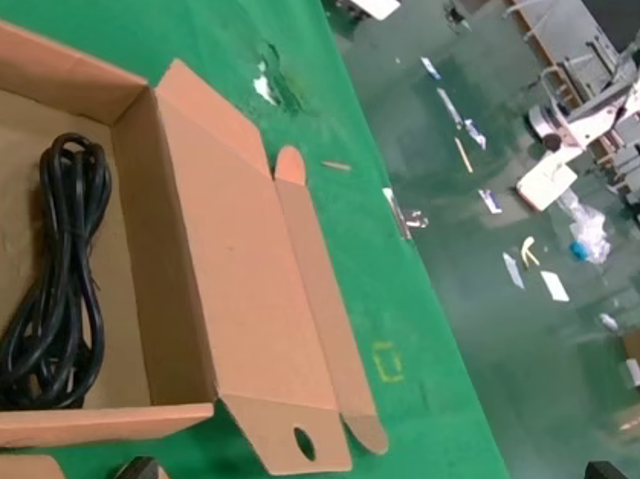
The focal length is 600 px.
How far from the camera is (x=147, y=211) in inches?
16.11

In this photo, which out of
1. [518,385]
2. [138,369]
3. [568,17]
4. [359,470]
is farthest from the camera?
[568,17]

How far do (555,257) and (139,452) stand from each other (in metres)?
4.090

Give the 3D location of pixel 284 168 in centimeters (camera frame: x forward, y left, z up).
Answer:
(60.1, 3.5, 7.1)

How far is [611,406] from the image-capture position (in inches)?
132.85

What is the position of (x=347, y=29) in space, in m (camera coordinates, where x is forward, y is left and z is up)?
(3.387, -0.158, 1.204)

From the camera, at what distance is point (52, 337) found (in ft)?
0.962

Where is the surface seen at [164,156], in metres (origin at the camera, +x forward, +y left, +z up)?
(0.412, 0.107, 0.057)

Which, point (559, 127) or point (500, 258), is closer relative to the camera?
point (500, 258)

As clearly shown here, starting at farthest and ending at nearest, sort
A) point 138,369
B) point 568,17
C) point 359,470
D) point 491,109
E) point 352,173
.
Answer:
point 568,17 → point 491,109 → point 352,173 → point 359,470 → point 138,369

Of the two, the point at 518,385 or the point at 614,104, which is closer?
the point at 518,385

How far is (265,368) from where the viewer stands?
40.0 cm

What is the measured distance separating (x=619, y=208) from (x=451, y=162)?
4.394m

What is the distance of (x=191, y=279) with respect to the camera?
1.216 feet

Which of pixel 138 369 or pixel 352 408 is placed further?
pixel 352 408

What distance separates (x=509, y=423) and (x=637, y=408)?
1.816 meters

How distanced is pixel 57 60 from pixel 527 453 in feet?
7.978

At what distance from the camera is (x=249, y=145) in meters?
0.552

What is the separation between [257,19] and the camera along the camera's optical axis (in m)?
0.736

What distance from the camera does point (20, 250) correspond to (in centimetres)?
35.3

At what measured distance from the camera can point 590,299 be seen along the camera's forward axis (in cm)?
413.4

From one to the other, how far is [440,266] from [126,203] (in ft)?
7.719

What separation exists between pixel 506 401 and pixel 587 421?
0.814 metres
